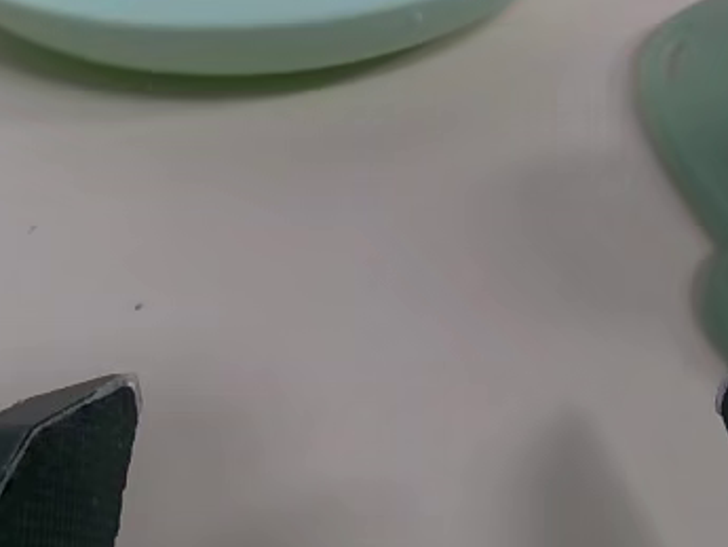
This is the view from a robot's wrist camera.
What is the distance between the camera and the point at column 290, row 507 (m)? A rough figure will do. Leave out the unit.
0.12
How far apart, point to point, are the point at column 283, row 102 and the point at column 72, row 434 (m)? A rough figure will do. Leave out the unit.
0.13
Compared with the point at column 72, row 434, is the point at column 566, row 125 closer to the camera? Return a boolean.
false
